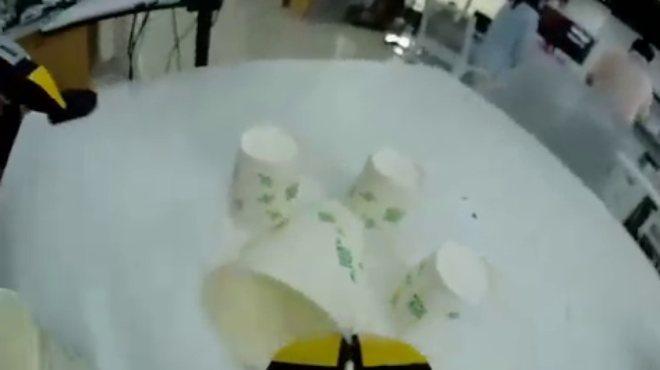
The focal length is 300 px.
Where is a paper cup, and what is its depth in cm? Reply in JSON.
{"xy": [382, 192], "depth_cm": 25.2}
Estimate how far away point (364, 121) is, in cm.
47.8
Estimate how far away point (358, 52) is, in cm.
356.9
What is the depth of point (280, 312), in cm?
11.4
